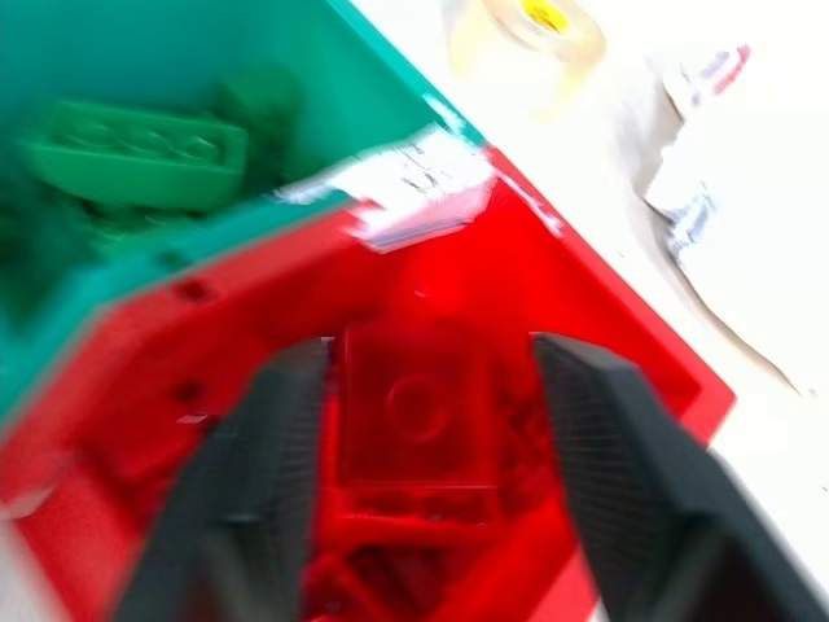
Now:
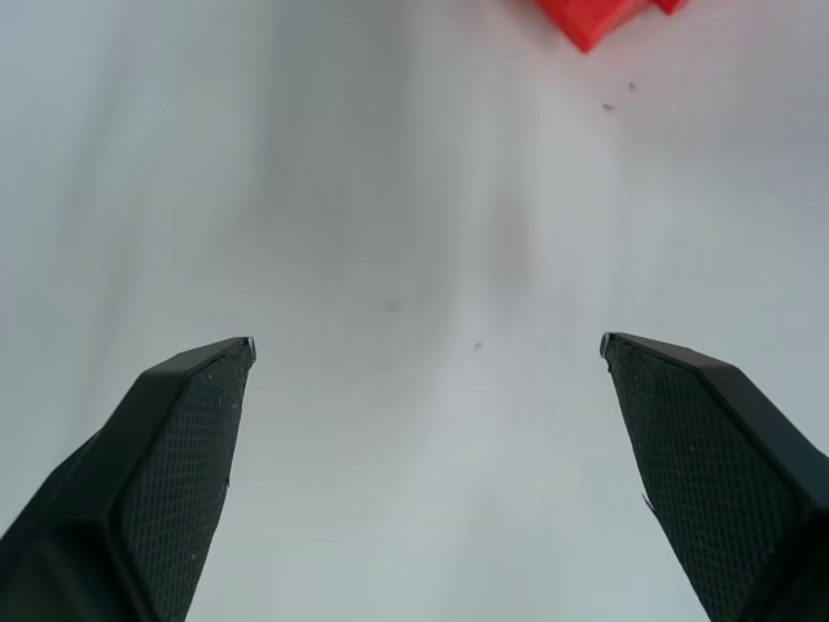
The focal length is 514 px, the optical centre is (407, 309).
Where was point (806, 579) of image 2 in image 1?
on the gripper
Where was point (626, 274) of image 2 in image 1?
out of view
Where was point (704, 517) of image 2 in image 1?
on the gripper
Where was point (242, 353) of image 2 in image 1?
on the gripper
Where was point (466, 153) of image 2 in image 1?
out of view
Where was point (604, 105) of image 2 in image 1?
out of view
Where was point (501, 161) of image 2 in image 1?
out of view
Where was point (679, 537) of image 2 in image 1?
on the gripper
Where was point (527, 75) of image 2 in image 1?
out of view
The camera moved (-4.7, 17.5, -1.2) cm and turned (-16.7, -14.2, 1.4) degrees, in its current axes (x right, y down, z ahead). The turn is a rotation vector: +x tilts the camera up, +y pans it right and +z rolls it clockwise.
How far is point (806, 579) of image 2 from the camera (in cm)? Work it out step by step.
Same point in image 1: it moves with the camera, so can't triangulate
Depth by eye: about 5.8 cm
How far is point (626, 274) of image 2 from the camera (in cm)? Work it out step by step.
Same point in image 1: out of view, so can't triangulate
Depth by eye: about 17.1 cm
